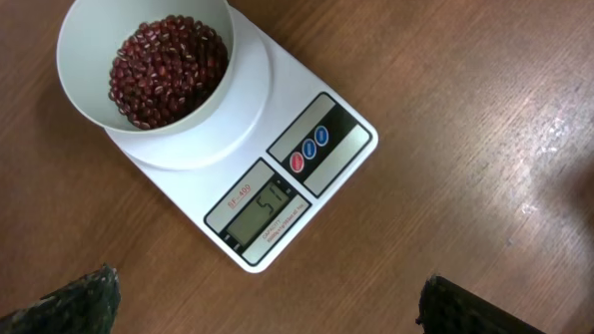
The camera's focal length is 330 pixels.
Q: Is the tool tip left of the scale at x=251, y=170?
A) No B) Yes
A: A)
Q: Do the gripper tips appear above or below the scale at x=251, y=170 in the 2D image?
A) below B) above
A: A)
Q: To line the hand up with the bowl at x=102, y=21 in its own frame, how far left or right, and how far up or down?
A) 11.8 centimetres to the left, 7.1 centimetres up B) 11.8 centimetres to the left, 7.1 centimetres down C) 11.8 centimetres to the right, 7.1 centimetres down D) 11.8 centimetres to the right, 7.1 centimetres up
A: A)
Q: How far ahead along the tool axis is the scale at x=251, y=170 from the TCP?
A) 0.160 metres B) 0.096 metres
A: A)
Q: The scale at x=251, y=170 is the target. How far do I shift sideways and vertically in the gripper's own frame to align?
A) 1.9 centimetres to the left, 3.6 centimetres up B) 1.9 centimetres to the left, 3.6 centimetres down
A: B)
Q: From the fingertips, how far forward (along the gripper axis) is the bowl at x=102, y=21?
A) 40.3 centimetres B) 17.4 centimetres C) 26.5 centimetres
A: B)
